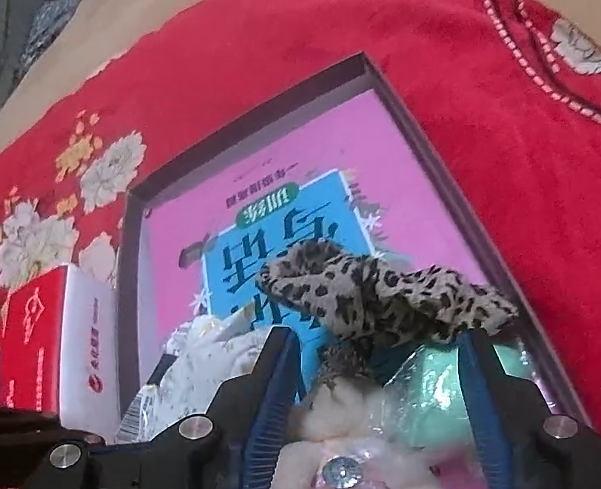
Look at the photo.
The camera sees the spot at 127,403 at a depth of 10.2 inches.
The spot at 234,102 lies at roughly 16.5 inches from the camera.
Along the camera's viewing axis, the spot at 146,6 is 31.7 inches out.
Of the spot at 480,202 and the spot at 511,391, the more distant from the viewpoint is the spot at 480,202.
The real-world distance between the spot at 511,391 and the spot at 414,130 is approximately 8.0 inches.
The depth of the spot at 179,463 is 2.9 inches.
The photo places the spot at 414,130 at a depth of 10.4 inches.
